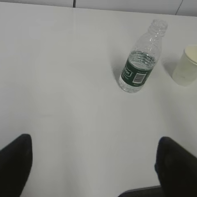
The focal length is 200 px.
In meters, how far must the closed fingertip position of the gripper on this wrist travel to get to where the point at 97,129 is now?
0.274

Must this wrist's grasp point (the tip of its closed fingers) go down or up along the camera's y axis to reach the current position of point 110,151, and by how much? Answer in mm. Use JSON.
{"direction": "down", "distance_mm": 68}

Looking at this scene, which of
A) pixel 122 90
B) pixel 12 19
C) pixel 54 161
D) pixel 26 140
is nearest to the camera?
pixel 26 140

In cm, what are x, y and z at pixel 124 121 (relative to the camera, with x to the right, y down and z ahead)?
(5.3, 4.7, 41.4)

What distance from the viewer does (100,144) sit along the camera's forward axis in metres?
0.375

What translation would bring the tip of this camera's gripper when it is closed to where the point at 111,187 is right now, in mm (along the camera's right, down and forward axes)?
(22, 116, 211)

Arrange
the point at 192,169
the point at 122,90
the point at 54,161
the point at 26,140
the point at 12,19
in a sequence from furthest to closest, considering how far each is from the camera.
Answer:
1. the point at 12,19
2. the point at 122,90
3. the point at 54,161
4. the point at 26,140
5. the point at 192,169

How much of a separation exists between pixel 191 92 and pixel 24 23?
477mm

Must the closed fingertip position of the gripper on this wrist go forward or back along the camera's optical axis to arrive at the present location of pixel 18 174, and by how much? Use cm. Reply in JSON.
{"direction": "back", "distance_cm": 2.2}

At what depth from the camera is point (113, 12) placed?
0.678 meters

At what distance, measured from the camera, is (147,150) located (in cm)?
38.5

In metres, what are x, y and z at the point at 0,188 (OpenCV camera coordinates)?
(-0.040, 0.036, 0.082)

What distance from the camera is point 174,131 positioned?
0.422 meters

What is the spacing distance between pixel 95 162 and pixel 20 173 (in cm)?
26.3

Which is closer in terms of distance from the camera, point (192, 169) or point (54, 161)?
point (192, 169)

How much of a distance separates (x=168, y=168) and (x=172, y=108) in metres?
0.375

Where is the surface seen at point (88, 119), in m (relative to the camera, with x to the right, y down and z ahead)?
(-0.020, 0.041, 0.403)

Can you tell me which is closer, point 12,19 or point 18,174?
point 18,174

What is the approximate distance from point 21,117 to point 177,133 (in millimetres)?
309

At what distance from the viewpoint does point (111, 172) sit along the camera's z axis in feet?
1.141

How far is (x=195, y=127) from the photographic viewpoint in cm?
43.6

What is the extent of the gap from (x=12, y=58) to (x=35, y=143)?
8.89 inches

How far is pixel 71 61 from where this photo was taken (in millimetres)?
497

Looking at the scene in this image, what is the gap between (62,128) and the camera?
15.02 inches

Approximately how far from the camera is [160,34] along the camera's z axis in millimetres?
362

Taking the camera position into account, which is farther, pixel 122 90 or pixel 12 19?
pixel 12 19

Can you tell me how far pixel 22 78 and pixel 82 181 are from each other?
0.250 meters
